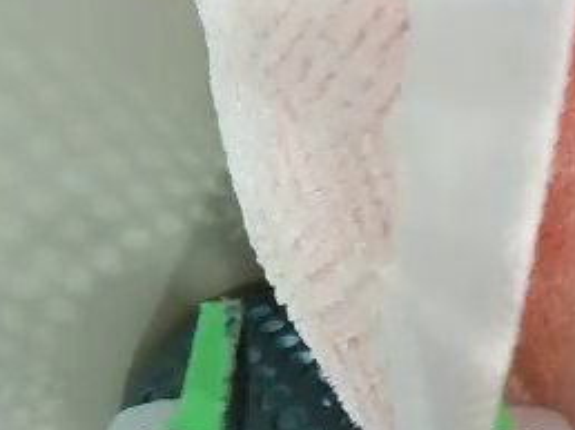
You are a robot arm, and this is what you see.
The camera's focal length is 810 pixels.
The spot at (112, 36) and the spot at (199, 297) differ in depth, and the closer of them is the spot at (112, 36).
Going straight from the spot at (150, 141) to the spot at (117, 339) covers 12.0cm.
The z-distance from the camera to the spot at (150, 141) is 42.7cm.
The distance between the camera and the spot at (232, 201) comes out to 45.8cm.
The distance between the lens and the spot at (101, 270) is 44.4cm.
Straight-line distance, the spot at (81, 119) to the spot at (112, 36): 4.6cm.
The depth of the spot at (81, 119) is 40.9cm.
